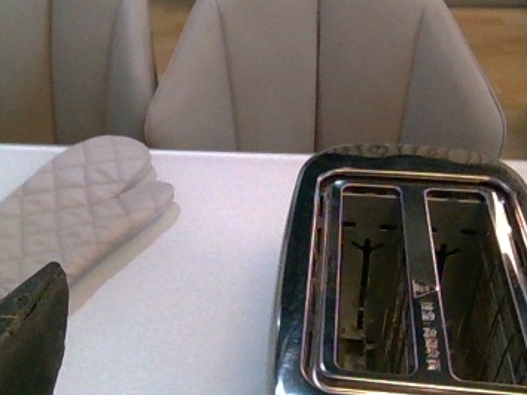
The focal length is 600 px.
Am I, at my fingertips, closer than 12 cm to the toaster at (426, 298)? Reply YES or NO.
NO
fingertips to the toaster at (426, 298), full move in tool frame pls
right by 7.7 cm, then down by 14.8 cm, then forward by 15.2 cm
